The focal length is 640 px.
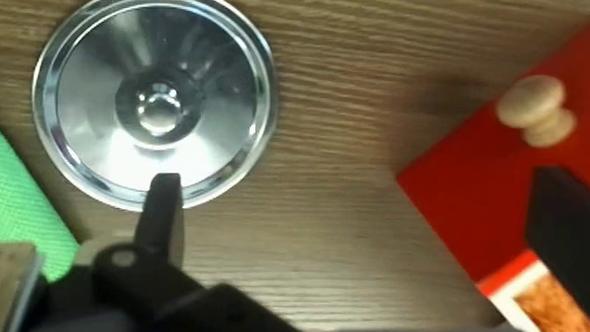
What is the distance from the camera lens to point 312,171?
0.986 feet

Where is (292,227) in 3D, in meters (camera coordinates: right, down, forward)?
(-0.001, 0.030, 0.311)

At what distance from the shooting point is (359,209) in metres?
0.315

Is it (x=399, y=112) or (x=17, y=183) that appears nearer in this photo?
(x=17, y=183)

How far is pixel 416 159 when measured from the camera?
0.307 metres

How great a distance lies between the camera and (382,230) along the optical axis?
322 millimetres

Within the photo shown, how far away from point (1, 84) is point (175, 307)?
0.647 feet

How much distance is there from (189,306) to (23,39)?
0.193 metres

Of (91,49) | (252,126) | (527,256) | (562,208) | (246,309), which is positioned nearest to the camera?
(246,309)

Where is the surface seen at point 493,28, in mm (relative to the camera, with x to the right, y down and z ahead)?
(88, -62, 286)

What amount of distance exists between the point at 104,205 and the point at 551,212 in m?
0.197

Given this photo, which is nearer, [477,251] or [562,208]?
[562,208]

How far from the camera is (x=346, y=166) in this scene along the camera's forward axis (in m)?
0.303

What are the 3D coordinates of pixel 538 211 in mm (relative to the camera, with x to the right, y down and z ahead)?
(60, 11, 163)

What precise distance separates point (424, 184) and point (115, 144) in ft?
0.446

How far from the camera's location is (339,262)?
326 mm

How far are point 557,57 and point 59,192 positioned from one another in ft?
0.756

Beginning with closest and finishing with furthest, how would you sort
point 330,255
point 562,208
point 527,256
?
point 562,208
point 527,256
point 330,255

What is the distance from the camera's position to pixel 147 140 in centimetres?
27.3

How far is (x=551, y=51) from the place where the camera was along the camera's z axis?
296mm

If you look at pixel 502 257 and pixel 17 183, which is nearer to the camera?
pixel 502 257

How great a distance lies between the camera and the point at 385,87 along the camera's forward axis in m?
0.289
